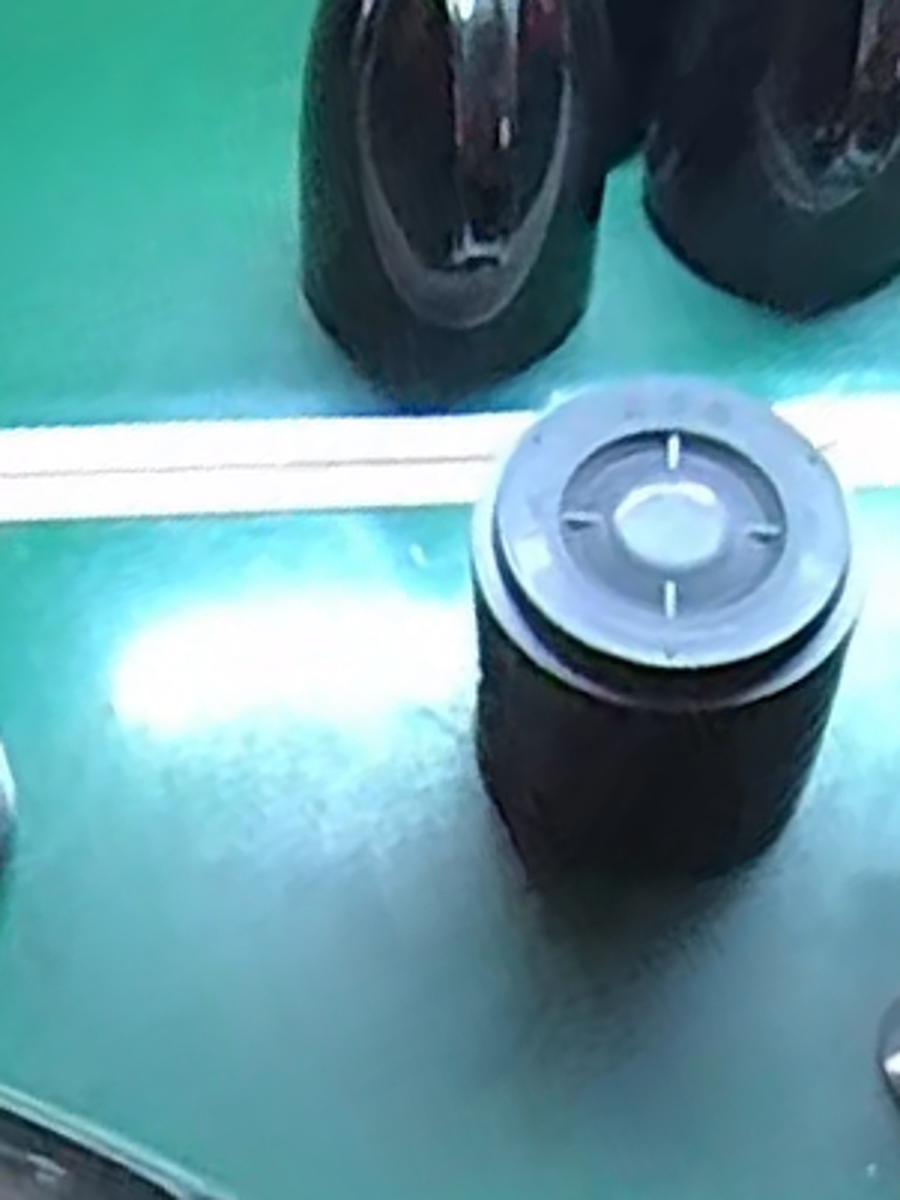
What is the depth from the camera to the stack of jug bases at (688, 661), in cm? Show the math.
Edge pixels: (665, 379), (665, 881)
Real size across the view ≈ 17.0 cm
Size in pixels = 881 - 379 = 502 px
Focal length ≈ 1820 px
Depth = focal length · real size / size in pixels = 1820 · 17.0 / 502 = 61.6 cm
